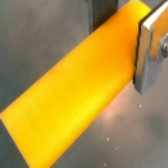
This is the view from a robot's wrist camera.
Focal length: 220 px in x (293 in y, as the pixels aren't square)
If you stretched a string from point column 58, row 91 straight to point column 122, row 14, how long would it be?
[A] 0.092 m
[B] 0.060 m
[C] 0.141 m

[B] 0.060 m

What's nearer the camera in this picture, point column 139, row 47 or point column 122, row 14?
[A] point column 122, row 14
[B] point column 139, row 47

[B] point column 139, row 47

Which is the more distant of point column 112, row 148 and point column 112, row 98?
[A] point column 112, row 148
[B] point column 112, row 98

[A] point column 112, row 148

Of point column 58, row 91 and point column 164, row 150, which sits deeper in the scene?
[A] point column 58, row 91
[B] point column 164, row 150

[B] point column 164, row 150

